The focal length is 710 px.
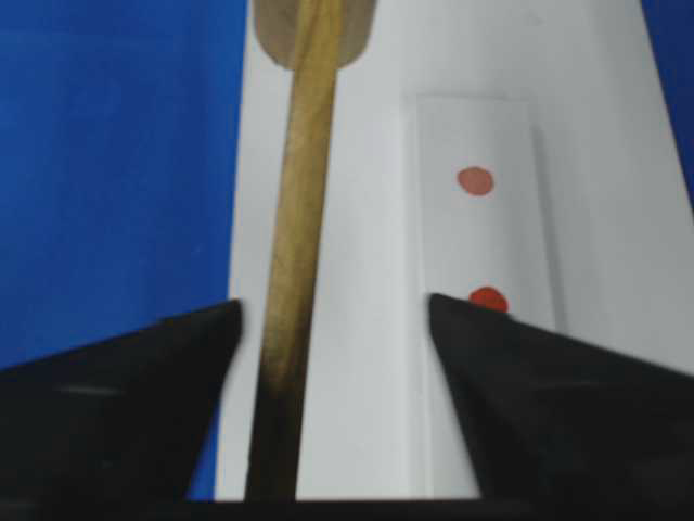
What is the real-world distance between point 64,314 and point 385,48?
0.202 m

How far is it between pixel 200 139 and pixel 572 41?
19.7 centimetres

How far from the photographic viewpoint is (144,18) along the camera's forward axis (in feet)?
1.196

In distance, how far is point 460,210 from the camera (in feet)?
1.011

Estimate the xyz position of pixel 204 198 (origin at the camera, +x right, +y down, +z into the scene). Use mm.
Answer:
(-66, -31, 327)

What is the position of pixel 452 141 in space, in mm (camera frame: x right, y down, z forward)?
(49, -56, 324)

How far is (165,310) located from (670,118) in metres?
0.263

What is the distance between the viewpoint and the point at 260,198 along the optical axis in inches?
12.81

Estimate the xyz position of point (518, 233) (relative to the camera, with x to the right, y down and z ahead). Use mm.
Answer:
(74, -13, 304)

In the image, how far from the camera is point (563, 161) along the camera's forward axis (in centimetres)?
33.5

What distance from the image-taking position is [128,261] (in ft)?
1.032

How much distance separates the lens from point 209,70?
35.5 centimetres

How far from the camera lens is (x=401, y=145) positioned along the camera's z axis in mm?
334

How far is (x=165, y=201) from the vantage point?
32.6 cm

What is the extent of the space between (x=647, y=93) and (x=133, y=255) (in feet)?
0.869

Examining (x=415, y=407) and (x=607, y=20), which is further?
(x=607, y=20)

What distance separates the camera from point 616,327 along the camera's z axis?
303 millimetres

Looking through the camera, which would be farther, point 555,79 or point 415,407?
point 555,79

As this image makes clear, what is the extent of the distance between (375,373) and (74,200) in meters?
0.163

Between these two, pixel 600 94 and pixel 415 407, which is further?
pixel 600 94
